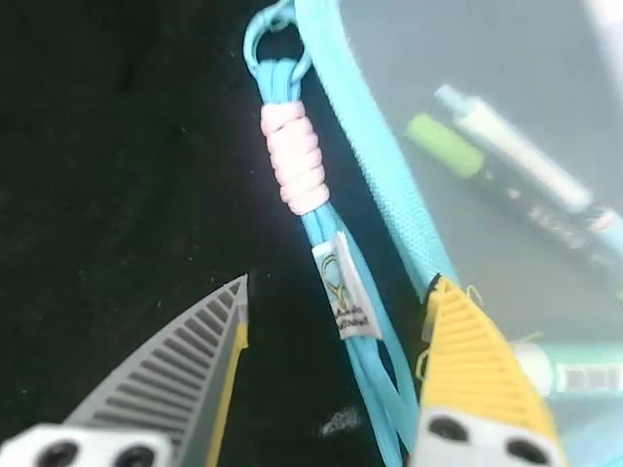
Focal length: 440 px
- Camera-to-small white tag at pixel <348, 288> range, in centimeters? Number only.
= 13.3
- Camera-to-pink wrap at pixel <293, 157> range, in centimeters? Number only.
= 12.9
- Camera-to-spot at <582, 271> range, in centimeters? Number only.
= 16.5
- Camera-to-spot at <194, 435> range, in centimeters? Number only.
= 8.3
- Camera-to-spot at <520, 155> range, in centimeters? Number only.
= 15.7
